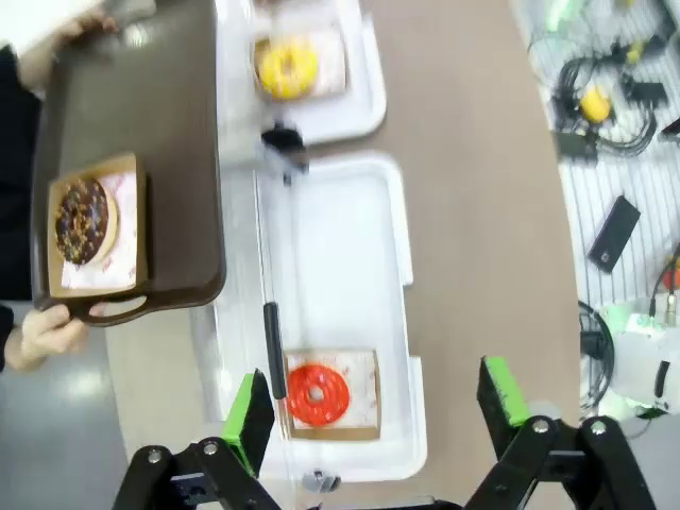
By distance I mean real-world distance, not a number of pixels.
A straight line from point (128, 85) to point (231, 254) would be 287 millimetres long.
A straight line from point (344, 84) to point (368, 284) would be 298 millimetres long.
A straight line from point (600, 14) to point (333, 221) would be 777 millimetres long.
From the viewpoint of this photo, point (368, 284) is 535 millimetres away.
